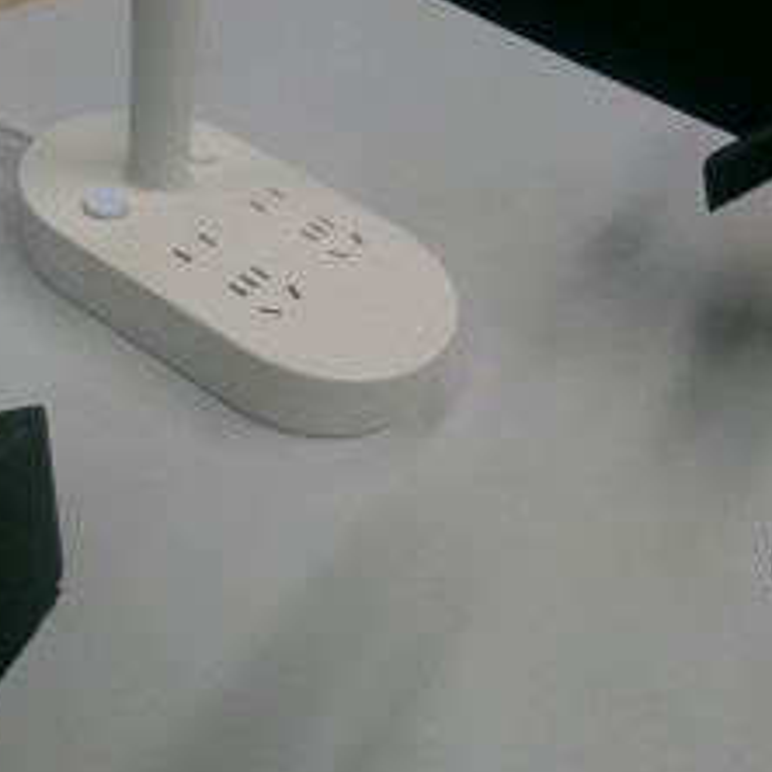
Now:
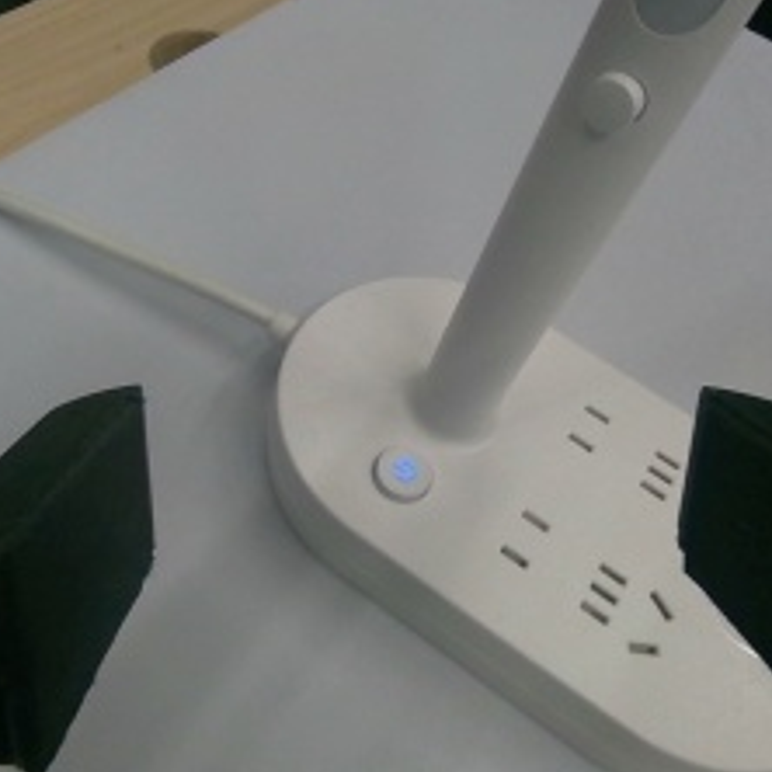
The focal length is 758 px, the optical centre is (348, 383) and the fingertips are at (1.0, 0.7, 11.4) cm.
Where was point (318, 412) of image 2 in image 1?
[48, 171]
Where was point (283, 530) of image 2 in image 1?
[25, 267]
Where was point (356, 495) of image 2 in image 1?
[68, 214]
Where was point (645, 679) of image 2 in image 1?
[268, 327]
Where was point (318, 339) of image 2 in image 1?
[56, 136]
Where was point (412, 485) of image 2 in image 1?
[110, 209]
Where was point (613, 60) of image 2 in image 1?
out of view
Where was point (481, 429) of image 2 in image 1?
[172, 183]
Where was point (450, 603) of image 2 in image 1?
[126, 276]
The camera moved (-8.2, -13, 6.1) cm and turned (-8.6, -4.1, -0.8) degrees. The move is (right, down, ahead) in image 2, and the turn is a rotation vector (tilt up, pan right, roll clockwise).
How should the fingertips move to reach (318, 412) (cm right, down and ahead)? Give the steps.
Same point in image 1: (48, 171)
Lens distortion: small
Without the rotation = (48, 171) rotated by (8.6, 4.1, 0.8) degrees = (98, 45)
Disparity in y = 45 - 412 = -367 px
Pixels from centre = 45 - 383 = -338 px
Depth = (focal length · move down - pixels from centre · move ahead) / disparity = (758 · (-13) - (-338) · 6.1) / (-367) = (-9854 - (-2061.8)) / (-367) = -7792.2 / (-367) = 21.2 cm
Right of the camera = (x - centre x) · depth / focal length = (318 - 348) · 21.2 / 758 = -0.8 cm
Down from the camera = (y - centre y) · depth / focal length = (412 - 383) · 21.2 / 758 = 0.8 cm
From the fingertips = (right, down, depth) - fingertips = (-0.8, 0.8, 21.2) - (1.0, 0.7, 11.4) = (-1.8, 0.1, 9.8) cm
Between the fingers? no
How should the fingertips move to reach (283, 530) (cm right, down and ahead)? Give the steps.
Same point in image 1: (25, 267)
Lens distortion: small
Without the rotation = (25, 267) rotated by (8.6, 4.1, 0.8) degrees = (80, 148)
Disparity in y = 148 - 530 = -382 px
Pixels from centre = 148 - 383 = -235 px
Depth = (focal length · move down - pixels from centre · move ahead) / disparity = (758 · (-13) - (-235) · 6.1) / (-382) = (-9854 - (-1433.5)) / (-382) = -8420.5 / (-382) = 22.0 cm
Right of the camera = (x - centre x) · depth / focal length = (283 - 348) · 22.0 / 758 = -1.9 cm
Down from the camera = (y - centre y) · depth / focal length = (530 - 383) · 22.0 / 758 = 4.3 cm
From the fingertips = (right, down, depth) - fingertips = (-1.9, 4.3, 22.0) - (1.0, 0.7, 11.4) = (-2.9, 3.6, 10.6) cm
Between the fingers? no
